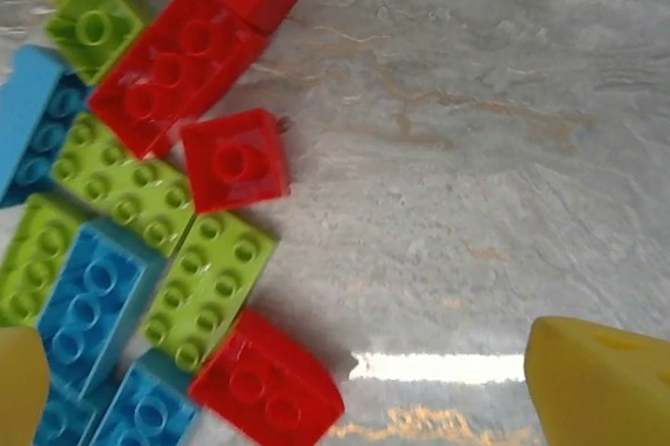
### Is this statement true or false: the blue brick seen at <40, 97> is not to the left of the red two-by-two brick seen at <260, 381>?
false

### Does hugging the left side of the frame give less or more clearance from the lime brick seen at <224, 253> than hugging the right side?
less

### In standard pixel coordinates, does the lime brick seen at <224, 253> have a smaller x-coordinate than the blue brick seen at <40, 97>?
no

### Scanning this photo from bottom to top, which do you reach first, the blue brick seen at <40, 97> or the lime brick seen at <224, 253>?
the lime brick

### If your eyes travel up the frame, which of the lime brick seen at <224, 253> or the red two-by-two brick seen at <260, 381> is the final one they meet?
the lime brick

